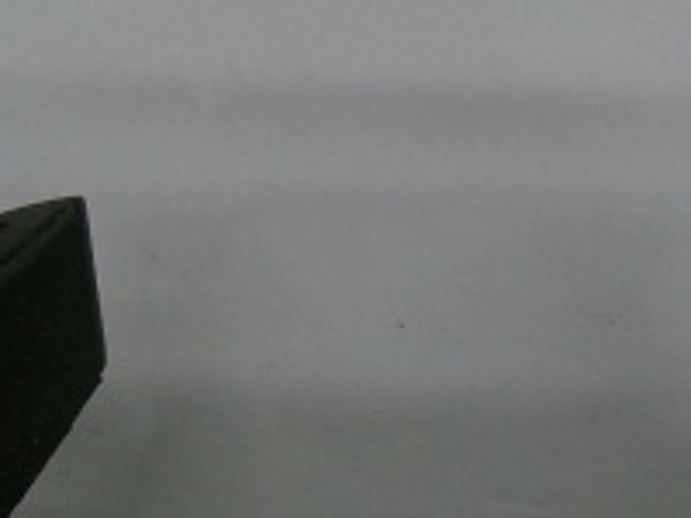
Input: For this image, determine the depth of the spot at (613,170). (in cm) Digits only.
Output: 12.5
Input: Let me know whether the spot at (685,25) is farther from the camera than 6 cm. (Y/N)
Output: Y
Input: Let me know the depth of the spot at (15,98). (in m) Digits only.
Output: 0.128
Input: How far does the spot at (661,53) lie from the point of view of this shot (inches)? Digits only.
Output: 5.1
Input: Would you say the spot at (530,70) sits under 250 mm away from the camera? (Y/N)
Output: Y
